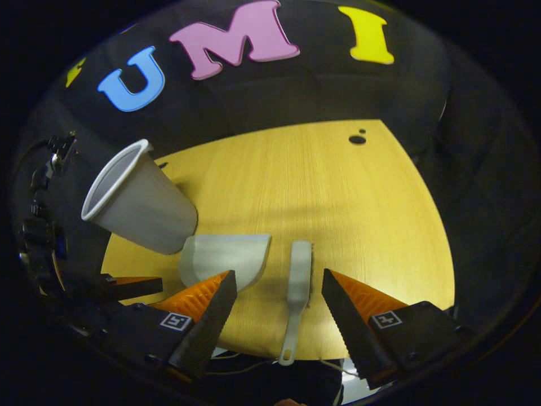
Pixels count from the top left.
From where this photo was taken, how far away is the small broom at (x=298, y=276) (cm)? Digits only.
26.9

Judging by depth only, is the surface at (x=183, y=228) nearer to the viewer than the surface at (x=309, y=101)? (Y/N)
Y

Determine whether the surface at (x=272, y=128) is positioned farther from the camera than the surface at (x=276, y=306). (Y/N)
Y

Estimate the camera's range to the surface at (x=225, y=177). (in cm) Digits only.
52.4

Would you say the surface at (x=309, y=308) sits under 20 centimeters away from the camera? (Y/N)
N

